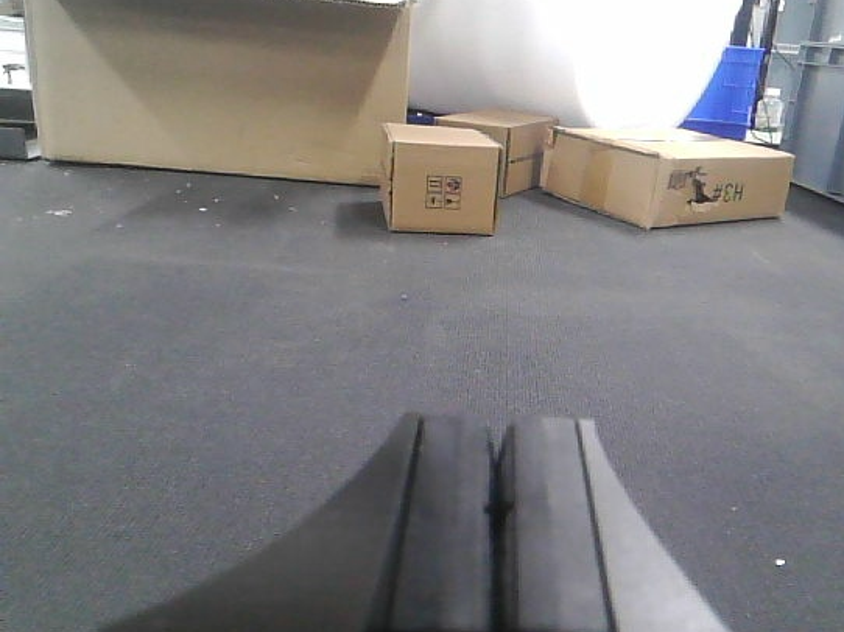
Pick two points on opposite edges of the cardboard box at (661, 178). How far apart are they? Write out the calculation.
Real size ~ 31.2 cm
Opposite edges: (544, 177), (788, 180)
Size in the image = sqrt((788 - 544)**2 + (180 - 177)**2) = 244 px
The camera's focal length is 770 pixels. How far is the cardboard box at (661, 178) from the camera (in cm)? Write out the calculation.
Depth = focal length * real size / size in the image = 770 * 31.2 / 244 = 98.5 cm
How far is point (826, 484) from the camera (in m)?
0.41
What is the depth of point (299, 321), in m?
0.55
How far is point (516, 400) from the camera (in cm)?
46.6
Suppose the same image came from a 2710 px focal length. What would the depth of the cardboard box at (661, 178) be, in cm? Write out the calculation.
Depth = focal length * real size / size in the image = 2710 * 31.2 / 244 = 346.5 cm
